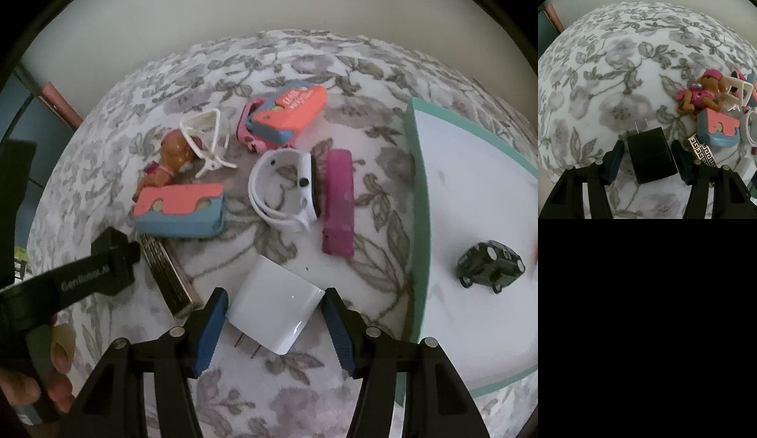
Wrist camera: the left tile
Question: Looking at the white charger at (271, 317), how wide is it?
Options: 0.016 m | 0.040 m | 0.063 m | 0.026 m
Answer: 0.040 m

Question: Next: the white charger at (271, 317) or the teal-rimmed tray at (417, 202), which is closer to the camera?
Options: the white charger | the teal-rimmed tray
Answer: the white charger

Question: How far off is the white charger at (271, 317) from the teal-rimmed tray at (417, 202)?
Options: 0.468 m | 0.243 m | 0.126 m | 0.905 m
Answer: 0.126 m

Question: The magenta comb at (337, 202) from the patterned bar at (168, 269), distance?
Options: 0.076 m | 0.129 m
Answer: 0.129 m

